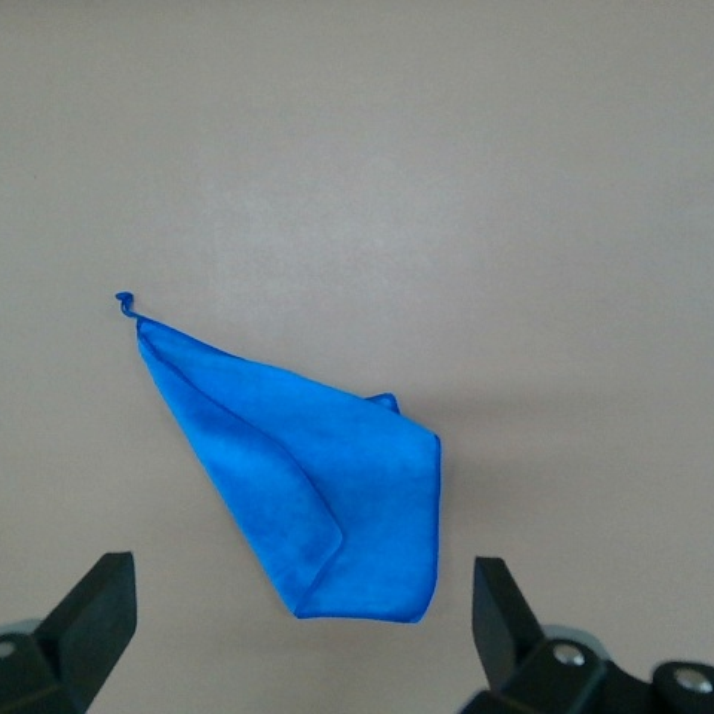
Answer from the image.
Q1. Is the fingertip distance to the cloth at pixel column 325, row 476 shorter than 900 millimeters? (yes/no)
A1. yes

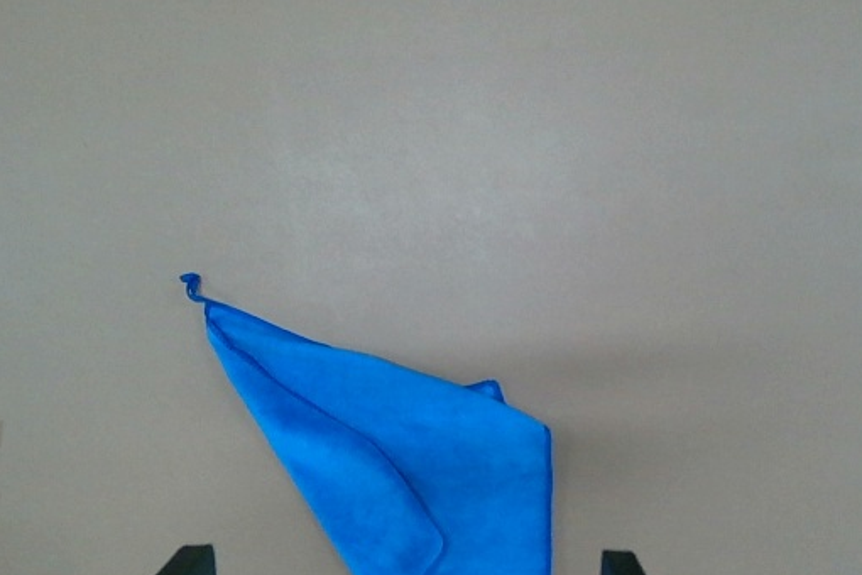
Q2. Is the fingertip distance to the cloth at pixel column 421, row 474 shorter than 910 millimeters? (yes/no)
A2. yes

